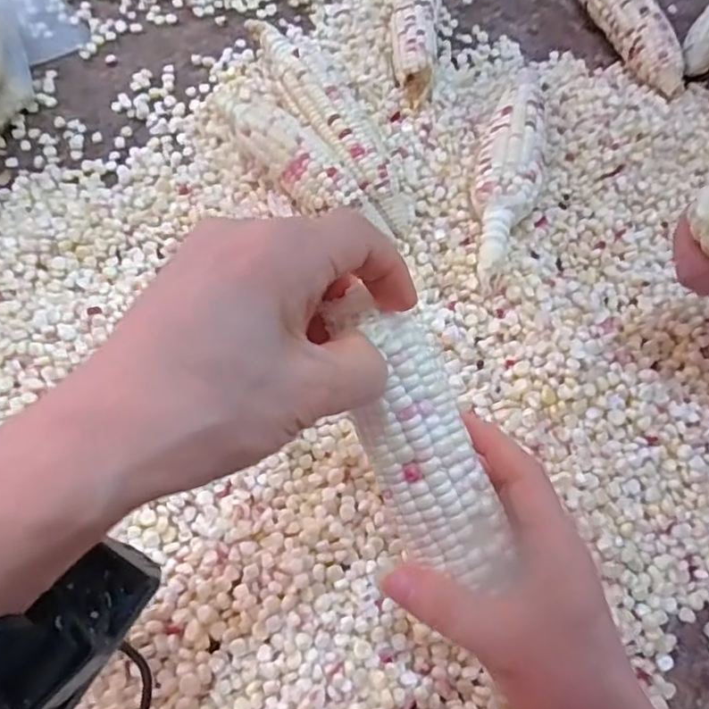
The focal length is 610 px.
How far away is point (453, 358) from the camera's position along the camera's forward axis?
41.8 cm

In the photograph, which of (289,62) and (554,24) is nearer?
(289,62)

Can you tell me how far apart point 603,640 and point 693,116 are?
0.507 m

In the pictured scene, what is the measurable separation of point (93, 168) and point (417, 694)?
1.574 feet

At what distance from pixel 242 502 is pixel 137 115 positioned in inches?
14.53

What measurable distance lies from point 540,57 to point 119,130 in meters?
0.405

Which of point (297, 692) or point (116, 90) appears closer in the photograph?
point (297, 692)

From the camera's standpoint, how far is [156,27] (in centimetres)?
61.2

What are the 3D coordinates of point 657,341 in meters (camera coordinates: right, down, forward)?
(0.221, -0.009, 0.438)

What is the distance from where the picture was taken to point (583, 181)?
0.503 meters

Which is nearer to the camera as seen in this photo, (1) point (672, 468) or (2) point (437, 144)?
(1) point (672, 468)

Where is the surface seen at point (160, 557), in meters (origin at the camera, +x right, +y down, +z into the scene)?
(-0.117, 0.123, 0.360)

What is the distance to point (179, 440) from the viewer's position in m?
0.153

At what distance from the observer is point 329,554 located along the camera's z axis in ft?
1.175

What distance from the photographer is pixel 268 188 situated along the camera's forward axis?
19.04 inches

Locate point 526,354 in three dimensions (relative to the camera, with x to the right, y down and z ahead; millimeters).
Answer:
(120, 1, 420)

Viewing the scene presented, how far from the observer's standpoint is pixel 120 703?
1.055 ft

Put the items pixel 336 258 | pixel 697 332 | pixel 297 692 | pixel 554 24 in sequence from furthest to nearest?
pixel 554 24 → pixel 697 332 → pixel 297 692 → pixel 336 258

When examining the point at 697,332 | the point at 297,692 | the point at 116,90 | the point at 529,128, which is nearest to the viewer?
the point at 297,692

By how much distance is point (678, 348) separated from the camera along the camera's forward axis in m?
0.437

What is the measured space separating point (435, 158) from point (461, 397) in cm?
21.8

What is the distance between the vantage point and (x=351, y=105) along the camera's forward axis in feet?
1.571

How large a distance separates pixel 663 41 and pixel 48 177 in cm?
55.2
